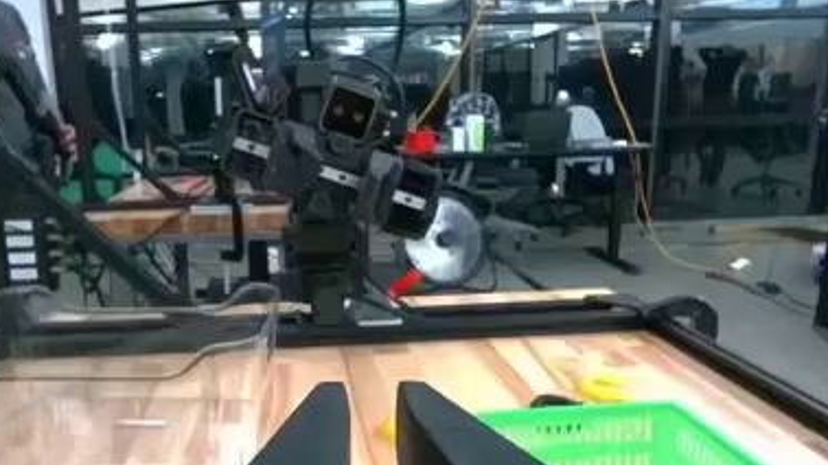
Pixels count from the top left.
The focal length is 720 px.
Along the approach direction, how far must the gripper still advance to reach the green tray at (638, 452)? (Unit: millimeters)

316 mm

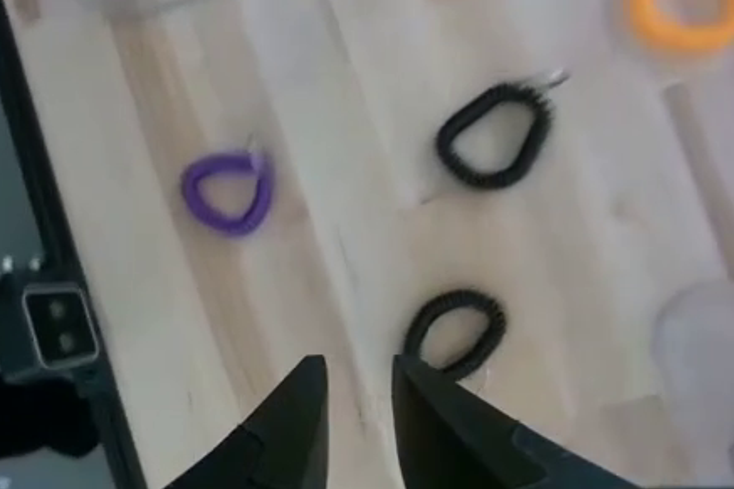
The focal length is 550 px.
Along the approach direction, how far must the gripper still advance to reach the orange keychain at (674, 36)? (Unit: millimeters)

172 mm

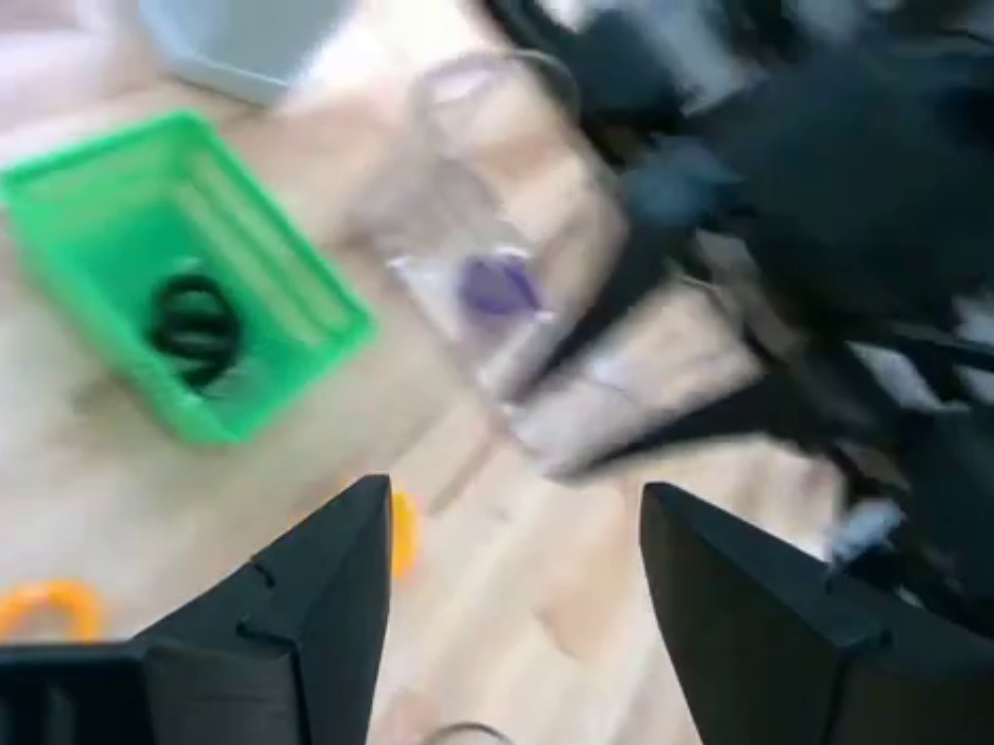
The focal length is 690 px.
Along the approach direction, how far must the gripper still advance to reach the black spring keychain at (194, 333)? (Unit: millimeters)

267 mm

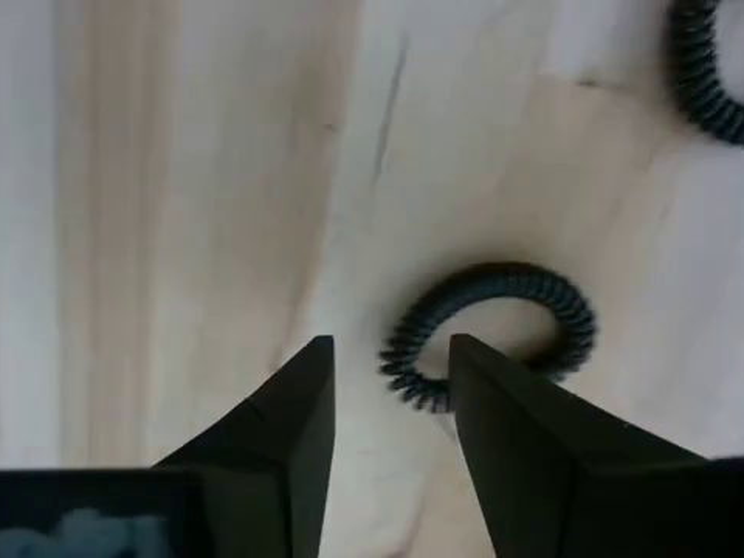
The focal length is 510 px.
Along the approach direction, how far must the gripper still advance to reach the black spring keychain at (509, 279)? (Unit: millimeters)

26 mm

